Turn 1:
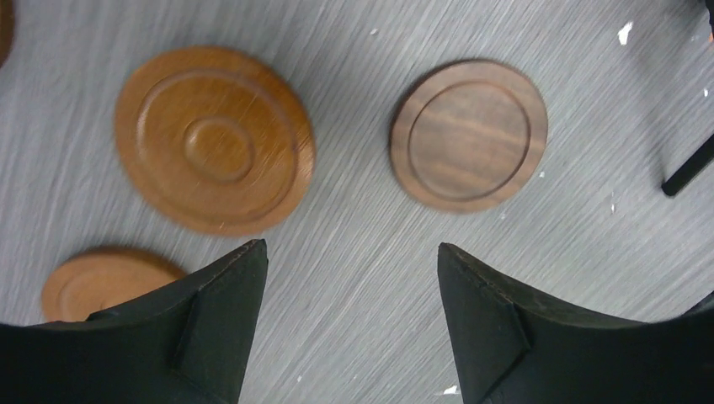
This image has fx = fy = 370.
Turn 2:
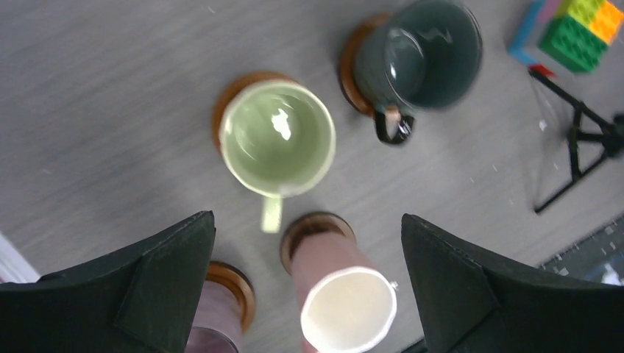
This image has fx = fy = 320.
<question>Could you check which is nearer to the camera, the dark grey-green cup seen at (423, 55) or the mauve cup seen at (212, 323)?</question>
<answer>The mauve cup</answer>
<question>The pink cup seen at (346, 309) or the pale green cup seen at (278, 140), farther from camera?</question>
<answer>The pale green cup</answer>
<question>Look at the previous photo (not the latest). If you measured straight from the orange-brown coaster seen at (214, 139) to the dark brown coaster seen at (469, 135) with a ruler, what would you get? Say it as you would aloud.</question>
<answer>Fourteen centimetres</answer>
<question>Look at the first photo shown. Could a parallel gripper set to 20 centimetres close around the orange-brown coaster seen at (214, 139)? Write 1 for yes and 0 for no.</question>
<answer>1</answer>
